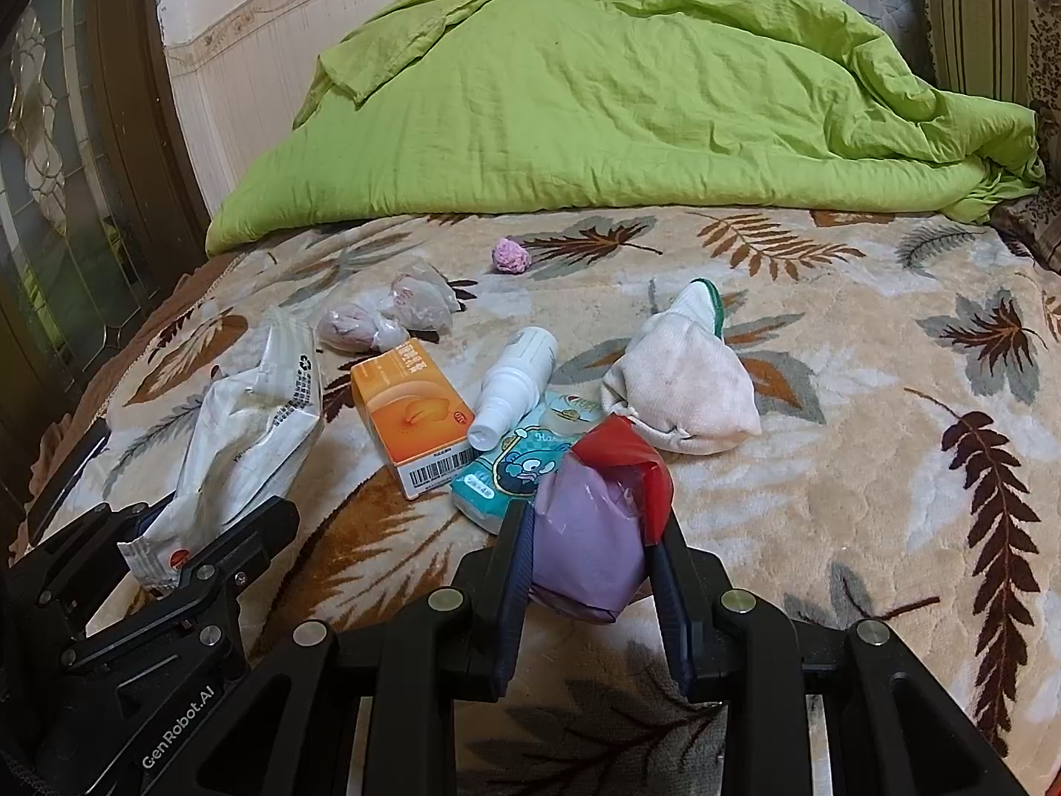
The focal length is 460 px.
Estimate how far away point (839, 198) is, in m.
0.424
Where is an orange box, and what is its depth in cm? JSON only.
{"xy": [415, 416], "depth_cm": 21.3}
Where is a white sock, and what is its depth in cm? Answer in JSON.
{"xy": [683, 387], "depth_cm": 18.3}
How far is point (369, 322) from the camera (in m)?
0.280
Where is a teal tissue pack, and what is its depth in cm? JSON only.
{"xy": [505, 478], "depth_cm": 18.7}
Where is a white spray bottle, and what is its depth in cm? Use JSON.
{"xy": [513, 387], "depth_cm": 20.9}
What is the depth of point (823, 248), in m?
0.360
